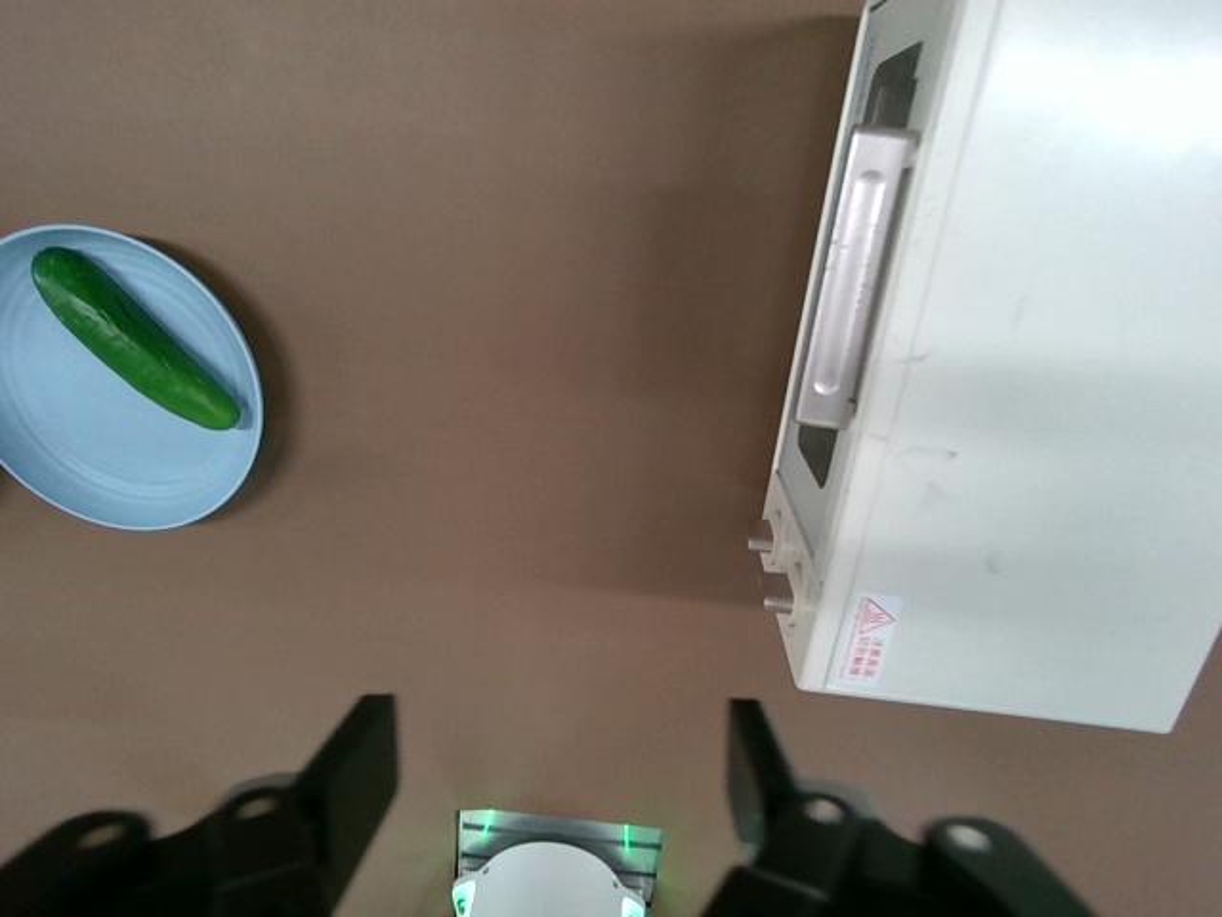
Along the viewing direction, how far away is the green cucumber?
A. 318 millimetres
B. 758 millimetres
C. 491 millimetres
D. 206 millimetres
C
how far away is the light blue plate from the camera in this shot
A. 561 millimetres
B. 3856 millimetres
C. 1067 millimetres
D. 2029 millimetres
A
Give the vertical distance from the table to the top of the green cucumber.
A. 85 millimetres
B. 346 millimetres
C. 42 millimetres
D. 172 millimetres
C
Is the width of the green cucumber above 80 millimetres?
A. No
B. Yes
A
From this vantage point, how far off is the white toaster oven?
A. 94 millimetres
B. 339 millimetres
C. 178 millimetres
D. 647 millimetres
B
